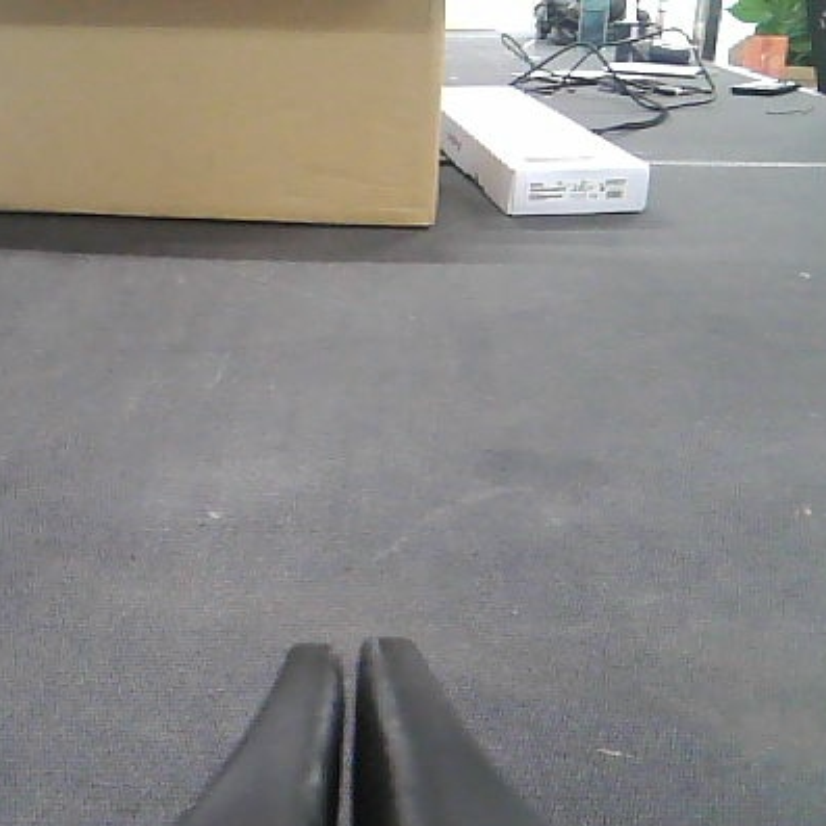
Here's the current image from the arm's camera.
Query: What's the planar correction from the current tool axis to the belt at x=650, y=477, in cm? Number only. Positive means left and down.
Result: [-15.4, 13.2]
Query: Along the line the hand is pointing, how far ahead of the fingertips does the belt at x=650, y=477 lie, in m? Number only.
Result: 0.376
